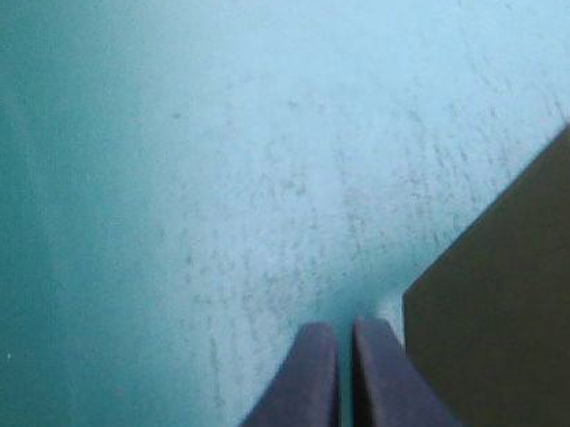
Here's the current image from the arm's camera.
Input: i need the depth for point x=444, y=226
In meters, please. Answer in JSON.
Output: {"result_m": 0.391}
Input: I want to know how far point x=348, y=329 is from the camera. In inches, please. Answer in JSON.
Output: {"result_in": 14.5}
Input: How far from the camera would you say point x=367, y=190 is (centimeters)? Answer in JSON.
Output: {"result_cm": 38.9}
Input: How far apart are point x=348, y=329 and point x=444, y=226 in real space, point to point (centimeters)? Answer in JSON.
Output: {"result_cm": 8.4}
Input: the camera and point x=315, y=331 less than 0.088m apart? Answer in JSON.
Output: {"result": false}
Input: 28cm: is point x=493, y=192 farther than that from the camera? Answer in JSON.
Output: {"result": true}
